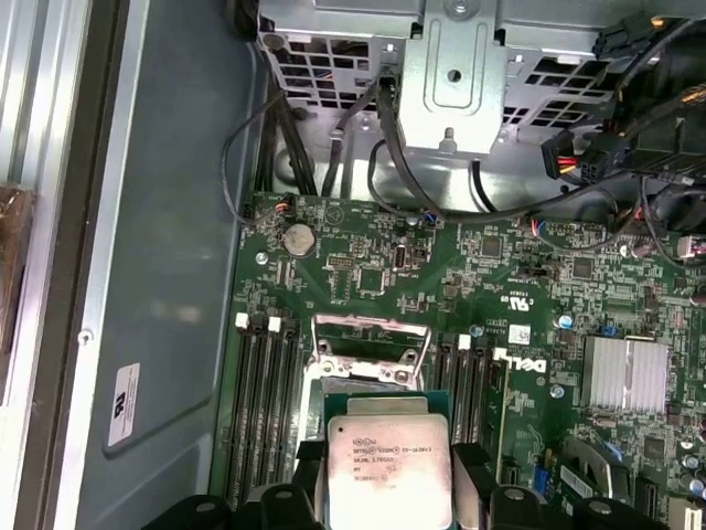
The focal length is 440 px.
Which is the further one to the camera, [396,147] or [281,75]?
[281,75]

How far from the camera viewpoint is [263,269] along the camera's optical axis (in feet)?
0.934

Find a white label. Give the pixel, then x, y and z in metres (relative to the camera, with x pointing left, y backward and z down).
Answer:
(125,403), at (0.092, -0.174, 0.053)

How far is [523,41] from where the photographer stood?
0.671 ft

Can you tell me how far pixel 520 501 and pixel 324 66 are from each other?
0.227 meters

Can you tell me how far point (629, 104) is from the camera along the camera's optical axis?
0.205m

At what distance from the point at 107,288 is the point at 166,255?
5.9 centimetres

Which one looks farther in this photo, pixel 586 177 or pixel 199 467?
pixel 199 467

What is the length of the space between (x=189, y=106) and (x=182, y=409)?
0.153m

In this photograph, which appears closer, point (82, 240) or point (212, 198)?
point (82, 240)

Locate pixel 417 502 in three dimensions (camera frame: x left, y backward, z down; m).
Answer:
(-0.021, -0.142, 0.076)

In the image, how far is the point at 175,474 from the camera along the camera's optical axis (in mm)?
240

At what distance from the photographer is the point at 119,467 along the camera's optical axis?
0.576 feet

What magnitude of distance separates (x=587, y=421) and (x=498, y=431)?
64 mm

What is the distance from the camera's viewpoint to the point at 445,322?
27.7 cm

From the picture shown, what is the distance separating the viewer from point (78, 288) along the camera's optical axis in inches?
5.37

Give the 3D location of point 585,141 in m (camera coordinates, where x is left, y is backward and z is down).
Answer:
(-0.148, -0.276, -0.082)

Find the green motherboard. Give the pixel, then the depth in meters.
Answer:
[441,266], 0.279 meters

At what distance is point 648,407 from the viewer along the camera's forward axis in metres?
0.252
